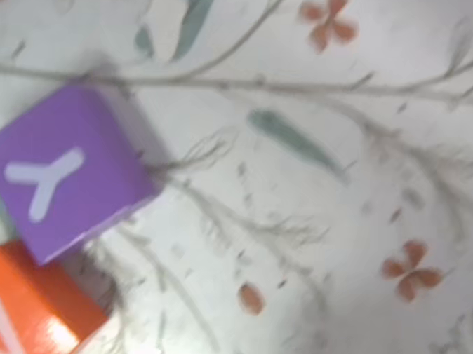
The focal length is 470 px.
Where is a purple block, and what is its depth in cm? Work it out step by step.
Location: (61, 163)
Endpoints: (4, 207), (124, 134)
Size in pixels = √((124 − 4)² + (207 − 134)²) = 140 px
Real size ≈ 3.2 cm
Distance = focal length × real size ÷ size in pixels = 470 × 3.2 ÷ 140 = 10.7 cm
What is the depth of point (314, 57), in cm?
11.9
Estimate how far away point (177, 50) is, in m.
0.120
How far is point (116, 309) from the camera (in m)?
0.128
